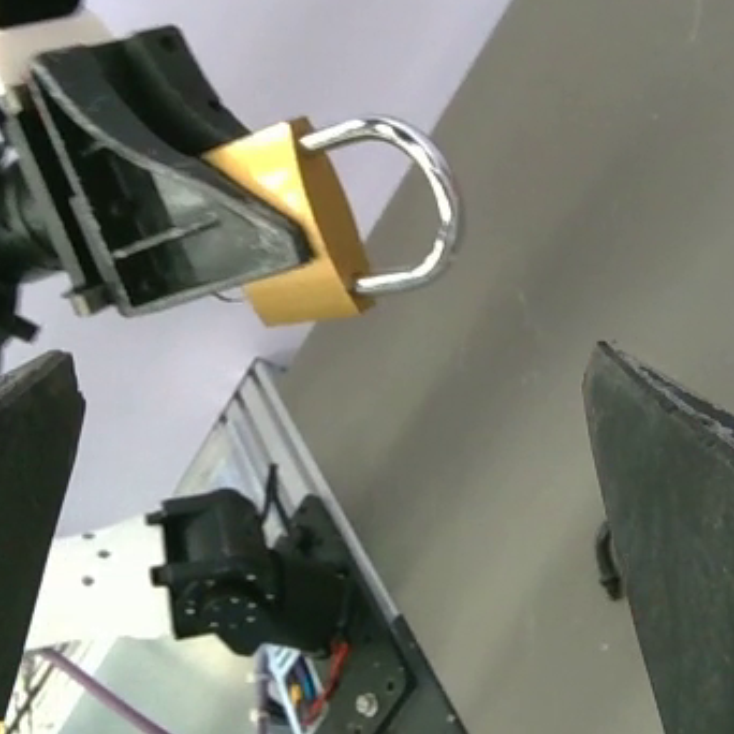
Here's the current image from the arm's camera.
side shift to align with the padlock seen at column 333, row 228 ... 0.3 centimeters to the left
